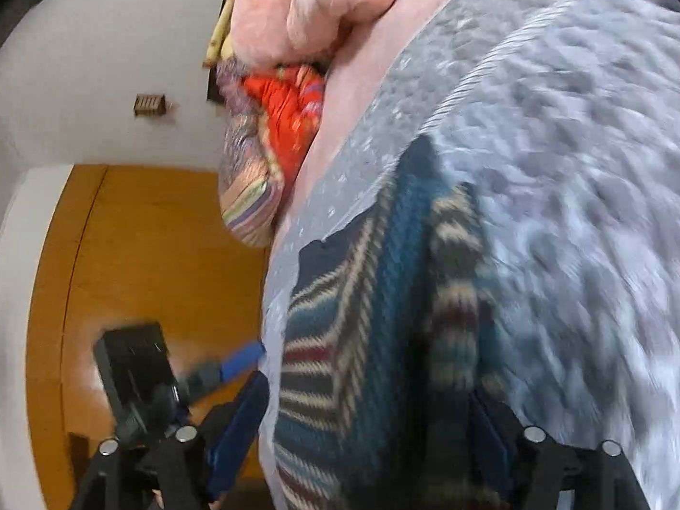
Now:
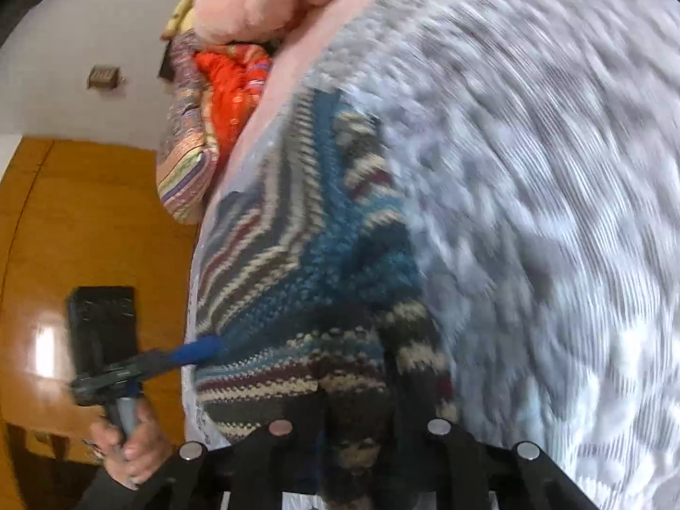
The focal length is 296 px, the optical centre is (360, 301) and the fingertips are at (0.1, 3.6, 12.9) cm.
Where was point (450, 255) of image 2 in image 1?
[561, 373]
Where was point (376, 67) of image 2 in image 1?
[461, 113]
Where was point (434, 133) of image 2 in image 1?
[545, 220]
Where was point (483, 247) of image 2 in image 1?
[595, 376]
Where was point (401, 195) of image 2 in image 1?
[507, 287]
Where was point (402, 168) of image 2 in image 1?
[508, 255]
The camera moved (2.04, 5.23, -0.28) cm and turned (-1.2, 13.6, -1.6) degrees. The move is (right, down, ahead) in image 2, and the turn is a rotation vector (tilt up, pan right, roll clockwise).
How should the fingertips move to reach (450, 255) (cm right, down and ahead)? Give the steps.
Same point in image 1: (561, 373)
Lens distortion: too large to triangulate
Depth ≈ 12.4 cm
Right of the camera = (x - centre x) · depth / focal length = (450 - 360) · 12.4 / 296 = 3.8 cm
Down from the camera = (y - centre y) · depth / focal length = (255 - 301) · 12.4 / 296 = -1.9 cm
Offset = (right, down, depth) - fingertips = (3.8, -1.9, 12.4) - (0.1, 3.6, 12.9) = (3.7, -5.5, -0.5) cm
Is that point where the fingertips would close? no
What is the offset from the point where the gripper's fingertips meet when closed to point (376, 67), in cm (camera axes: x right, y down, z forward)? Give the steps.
Same point in image 1: (461, 113)
Lens distortion: too large to triangulate
Depth ≈ 19.1 cm
Right of the camera ≈ 1.4 cm
Down from the camera ≈ -19.7 cm
Offset = (right, down, depth) - fingertips = (1.4, -19.7, 19.1) - (0.1, 3.6, 12.9) = (1.3, -23.3, 6.2) cm
Is that point where the fingertips would close? no
